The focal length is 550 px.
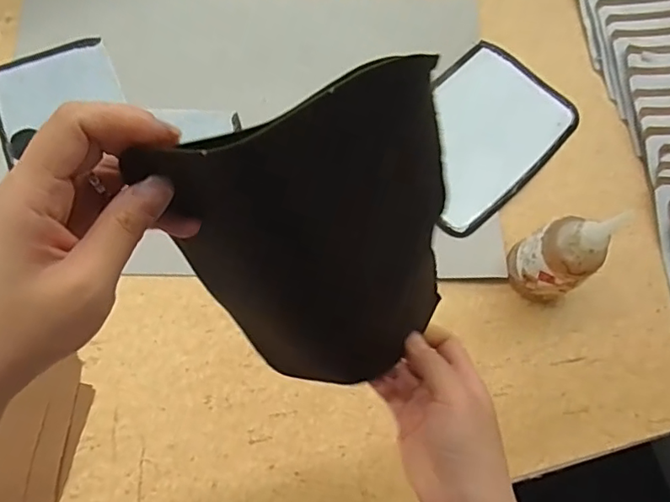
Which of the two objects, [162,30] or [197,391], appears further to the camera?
[162,30]

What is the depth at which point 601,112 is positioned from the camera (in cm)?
64.8

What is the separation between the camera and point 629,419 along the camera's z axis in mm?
550

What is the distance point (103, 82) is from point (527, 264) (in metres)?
0.495

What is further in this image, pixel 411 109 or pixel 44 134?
pixel 411 109

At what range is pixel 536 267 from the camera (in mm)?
532

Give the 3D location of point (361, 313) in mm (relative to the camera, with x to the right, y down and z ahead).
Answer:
(15, 38, 334)

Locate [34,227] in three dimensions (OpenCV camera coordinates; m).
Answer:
(-0.109, -0.008, 0.192)

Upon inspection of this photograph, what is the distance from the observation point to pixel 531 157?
622mm

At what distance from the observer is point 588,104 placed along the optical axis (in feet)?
2.144

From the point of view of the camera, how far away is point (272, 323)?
337mm

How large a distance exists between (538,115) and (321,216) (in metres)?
0.454

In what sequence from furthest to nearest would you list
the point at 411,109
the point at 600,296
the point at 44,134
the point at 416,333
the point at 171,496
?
the point at 600,296 > the point at 171,496 > the point at 416,333 > the point at 411,109 > the point at 44,134

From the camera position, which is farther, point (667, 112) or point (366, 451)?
point (667, 112)

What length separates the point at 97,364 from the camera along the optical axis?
522 millimetres

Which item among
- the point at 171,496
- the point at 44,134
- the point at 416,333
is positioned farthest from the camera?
the point at 171,496

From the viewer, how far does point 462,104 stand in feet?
2.058

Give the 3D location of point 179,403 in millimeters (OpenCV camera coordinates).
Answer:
(-150, 148, 520)

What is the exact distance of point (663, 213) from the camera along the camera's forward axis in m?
0.609

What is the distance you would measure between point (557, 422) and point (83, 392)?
45.9 centimetres

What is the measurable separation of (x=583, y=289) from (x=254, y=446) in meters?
0.375

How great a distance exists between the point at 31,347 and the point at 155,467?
35.3 centimetres
